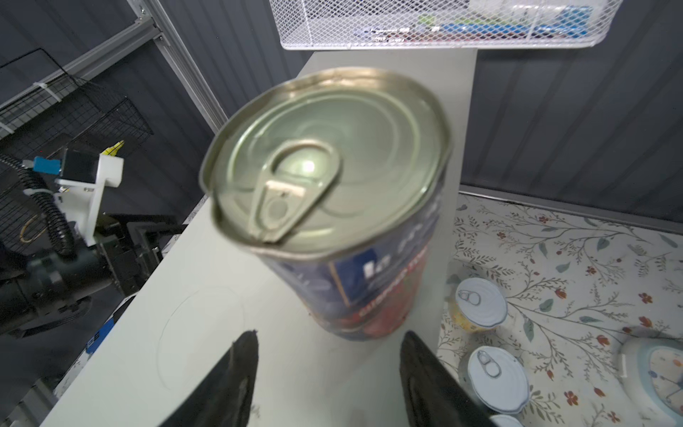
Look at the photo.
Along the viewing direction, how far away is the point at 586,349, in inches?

14.9 inches

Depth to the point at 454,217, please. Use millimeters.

165 millimeters

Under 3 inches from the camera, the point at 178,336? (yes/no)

No

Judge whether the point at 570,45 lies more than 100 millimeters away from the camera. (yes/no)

Yes

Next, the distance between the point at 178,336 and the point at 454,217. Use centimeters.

20.1 centimeters

